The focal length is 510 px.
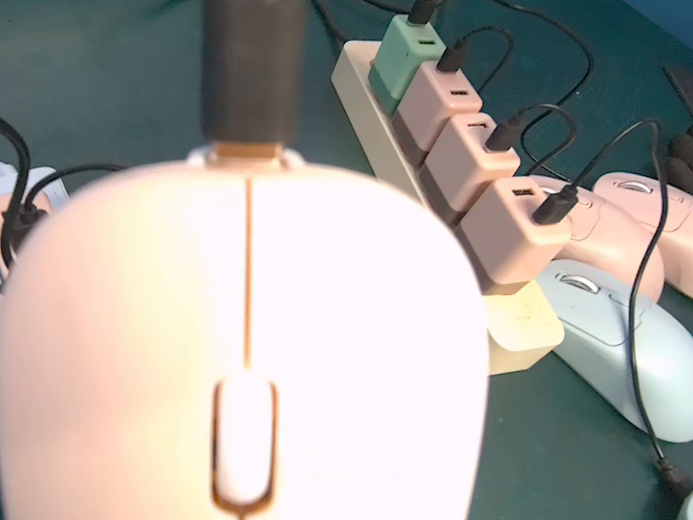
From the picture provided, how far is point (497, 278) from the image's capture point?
28.1 centimetres

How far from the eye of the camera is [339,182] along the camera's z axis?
0.07 meters

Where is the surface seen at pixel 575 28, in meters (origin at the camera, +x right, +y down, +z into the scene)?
(0.213, -0.213, 0.559)

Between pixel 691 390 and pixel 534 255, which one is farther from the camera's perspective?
pixel 691 390

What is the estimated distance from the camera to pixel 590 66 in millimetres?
513

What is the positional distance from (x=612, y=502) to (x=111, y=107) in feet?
1.12

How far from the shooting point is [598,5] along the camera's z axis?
606 mm

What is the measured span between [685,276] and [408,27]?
0.23m

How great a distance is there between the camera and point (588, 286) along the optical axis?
0.32 m

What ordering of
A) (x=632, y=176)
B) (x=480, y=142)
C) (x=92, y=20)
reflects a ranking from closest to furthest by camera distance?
(x=480, y=142), (x=92, y=20), (x=632, y=176)

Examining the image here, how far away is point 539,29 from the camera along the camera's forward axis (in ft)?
1.77

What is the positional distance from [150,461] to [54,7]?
15.55 inches

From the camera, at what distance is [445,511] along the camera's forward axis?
0.219 feet

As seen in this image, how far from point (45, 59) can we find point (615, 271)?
382 millimetres

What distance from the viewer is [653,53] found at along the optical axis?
578mm

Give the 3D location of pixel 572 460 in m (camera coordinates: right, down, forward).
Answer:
(0.107, 0.093, 0.290)

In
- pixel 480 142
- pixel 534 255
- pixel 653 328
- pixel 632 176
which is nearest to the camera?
pixel 534 255

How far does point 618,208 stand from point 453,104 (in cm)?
13.4

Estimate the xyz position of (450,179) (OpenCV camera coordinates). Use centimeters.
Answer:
(5.3, -4.1, 30.1)

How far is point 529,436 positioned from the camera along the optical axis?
0.29 metres

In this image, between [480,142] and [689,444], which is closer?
[480,142]

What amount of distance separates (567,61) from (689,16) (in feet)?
0.73

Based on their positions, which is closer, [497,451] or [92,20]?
[497,451]
